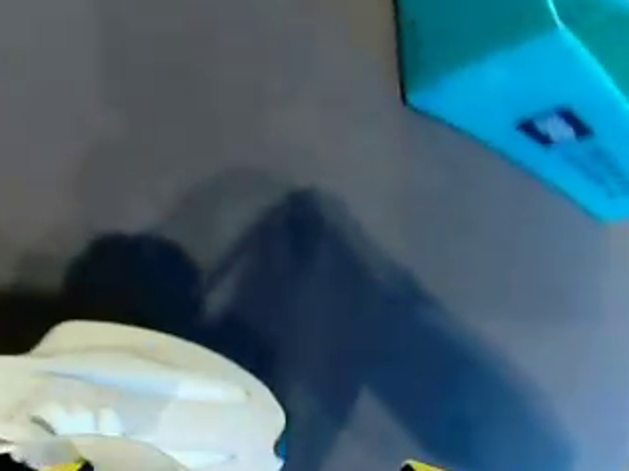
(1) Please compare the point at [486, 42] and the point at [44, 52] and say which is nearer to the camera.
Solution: the point at [44, 52]
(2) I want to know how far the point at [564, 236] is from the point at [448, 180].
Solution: 7.8 in
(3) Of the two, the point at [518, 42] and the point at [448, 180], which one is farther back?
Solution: the point at [448, 180]
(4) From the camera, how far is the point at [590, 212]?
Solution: 17.8 in
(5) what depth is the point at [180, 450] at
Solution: 5.5 in
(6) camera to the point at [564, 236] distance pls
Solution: 16.1 in
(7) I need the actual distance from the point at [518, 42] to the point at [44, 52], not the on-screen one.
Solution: 10.5 in
